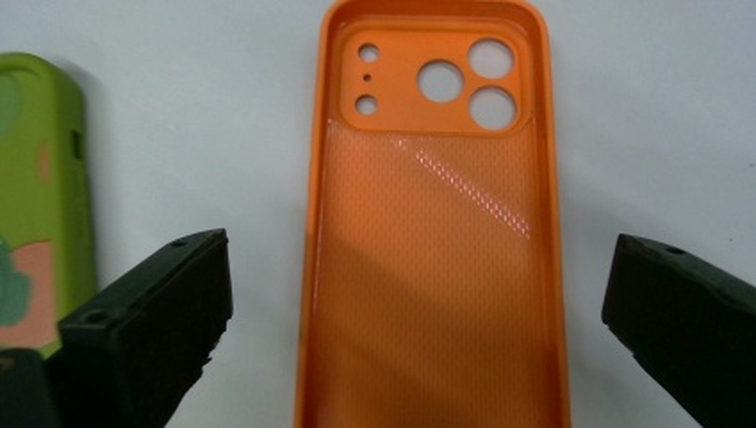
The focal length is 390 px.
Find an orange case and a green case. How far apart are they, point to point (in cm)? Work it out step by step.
Orange case: at (432, 232), depth: about 12.1 cm
Green case: at (41, 195), depth: about 11.5 cm
Offset in the image plane: about 11.8 cm
Depth offset = 12.1 - 11.5 = 0.6 cm
Straight-line distance = sqrt(offset in the image plane^2 + depth offset^2) = sqrt(11.8^2 + 0.6^2) = 11.8 cm
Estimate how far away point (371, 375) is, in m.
0.113
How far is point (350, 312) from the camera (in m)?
0.116
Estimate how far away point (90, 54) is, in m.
0.137
